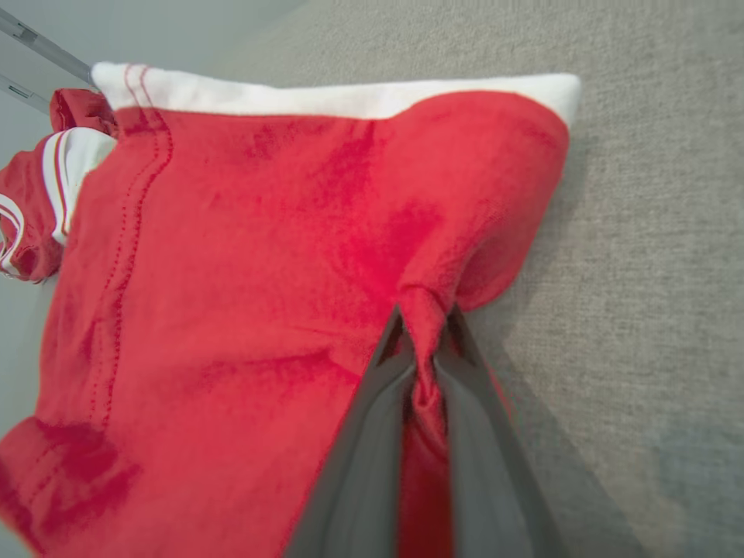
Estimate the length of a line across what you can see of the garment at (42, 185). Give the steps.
True size ≈ 13.7 cm
Opposite edges: (3, 273), (68, 130)
Size in the image = √((68 − 3)² + (273 − 130)²) = 157 px
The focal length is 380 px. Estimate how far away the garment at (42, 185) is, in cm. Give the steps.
Distance = focal length × true size ÷ size in the image = 380 × 13.7 ÷ 157 = 33.2 cm
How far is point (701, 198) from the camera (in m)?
0.089
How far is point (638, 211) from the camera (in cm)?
9.5
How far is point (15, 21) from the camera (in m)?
0.700
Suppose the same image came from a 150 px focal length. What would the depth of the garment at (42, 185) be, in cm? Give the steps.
Distance = focal length × true size ÷ size in the image = 150 × 13.7 ÷ 157 = 13.1 cm
